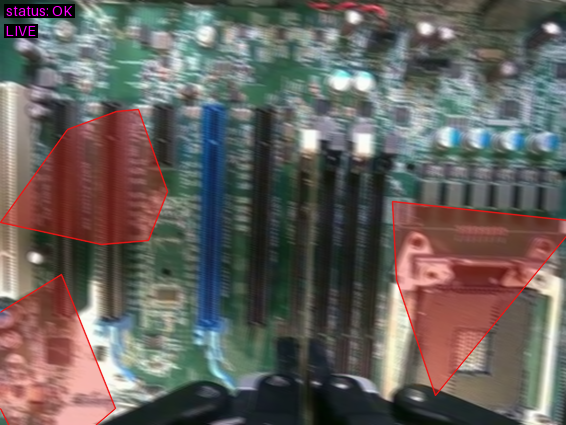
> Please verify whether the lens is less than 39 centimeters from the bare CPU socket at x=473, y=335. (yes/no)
Yes.
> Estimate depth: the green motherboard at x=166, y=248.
18.1 centimeters.
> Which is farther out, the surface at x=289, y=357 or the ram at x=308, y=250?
The ram at x=308, y=250.
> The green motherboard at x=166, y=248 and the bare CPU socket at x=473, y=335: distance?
13.9 centimeters.
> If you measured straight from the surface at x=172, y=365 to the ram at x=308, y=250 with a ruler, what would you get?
7.9 centimeters.
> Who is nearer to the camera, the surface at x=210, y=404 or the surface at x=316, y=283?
The surface at x=210, y=404.
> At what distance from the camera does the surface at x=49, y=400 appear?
18.1 centimeters.
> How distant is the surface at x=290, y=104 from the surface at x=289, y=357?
10.1 centimeters.
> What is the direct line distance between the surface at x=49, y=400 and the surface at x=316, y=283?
12.9 centimeters.
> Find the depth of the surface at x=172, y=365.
18.4 centimeters.
